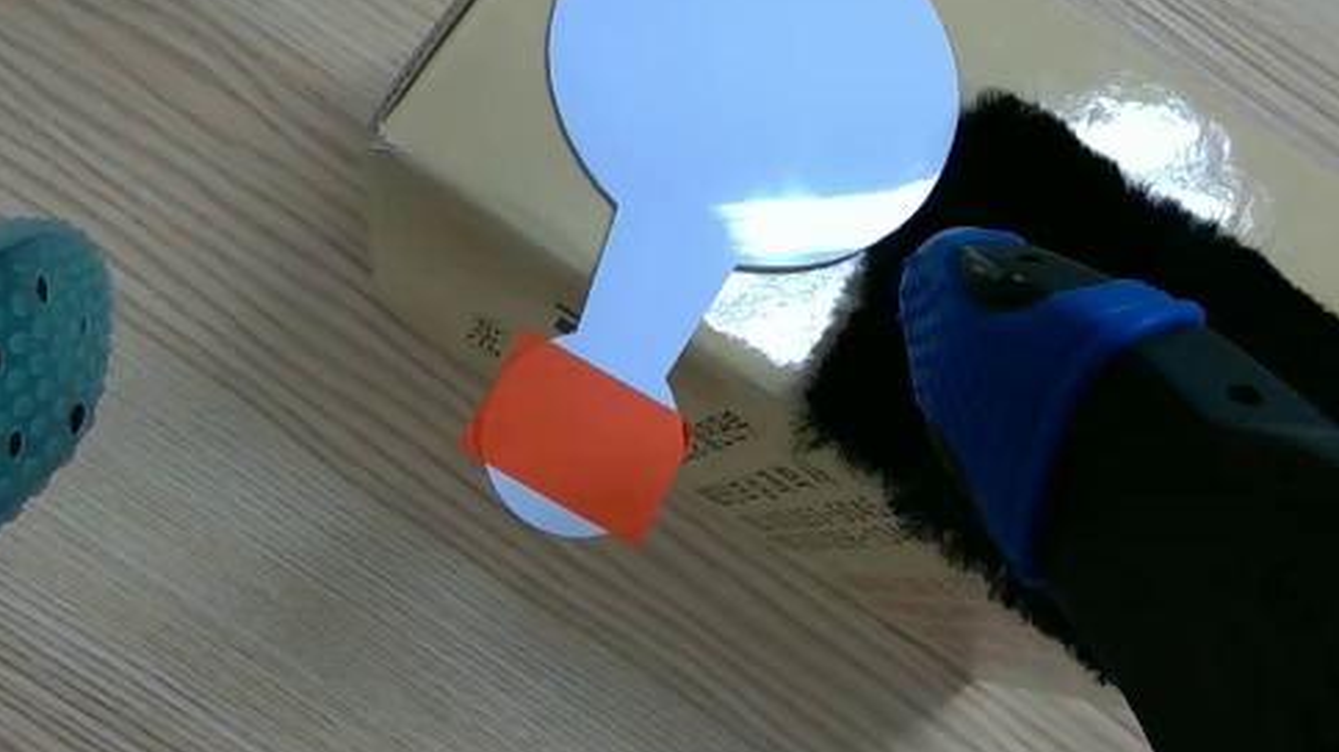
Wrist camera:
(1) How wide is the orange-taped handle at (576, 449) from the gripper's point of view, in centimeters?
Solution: 2.0 centimeters.
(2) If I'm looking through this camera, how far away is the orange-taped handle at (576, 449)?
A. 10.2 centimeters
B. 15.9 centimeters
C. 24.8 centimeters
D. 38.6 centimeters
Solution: B
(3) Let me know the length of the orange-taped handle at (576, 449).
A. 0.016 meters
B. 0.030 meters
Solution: B
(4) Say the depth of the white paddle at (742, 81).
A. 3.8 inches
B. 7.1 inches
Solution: B
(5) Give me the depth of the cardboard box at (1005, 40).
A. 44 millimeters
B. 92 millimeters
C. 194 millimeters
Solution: C
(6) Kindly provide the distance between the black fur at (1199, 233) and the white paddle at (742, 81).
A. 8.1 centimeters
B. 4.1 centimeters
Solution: A
